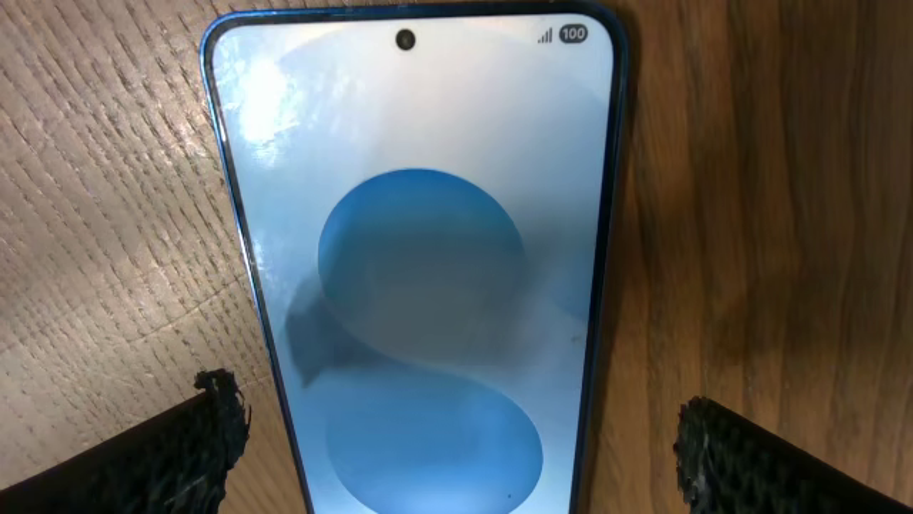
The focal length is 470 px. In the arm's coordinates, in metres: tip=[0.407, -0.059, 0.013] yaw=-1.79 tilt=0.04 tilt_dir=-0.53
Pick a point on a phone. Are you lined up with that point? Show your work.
Phone: pixel (417, 120)
Going straight down, the gripper lands at: (454, 374)
Gap right in the picture: about -0.008 m
Gap up in the picture: about 0.058 m
Picture right, in the arm's axes = (cos(yaw), sin(yaw)) = (cos(-1.79), sin(-1.79)) = (-0.217, -0.976)
Picture up, in the arm's axes = (-sin(yaw), cos(yaw)) = (0.976, -0.217)
Move = gap right * picture right + gap up * picture up = -0.008 * (-0.217, -0.976) + 0.058 * (0.976, -0.217) = (0.058, -0.005) m
New position = tip + move = (0.407, -0.059) + (0.058, -0.005) = (0.465, -0.064) m
Distance to move = sqrt(0.058^2 + (-0.005)^2) = 0.058 m
Lined up (within 0.02 m)? 0.058 >= 0.02, so no
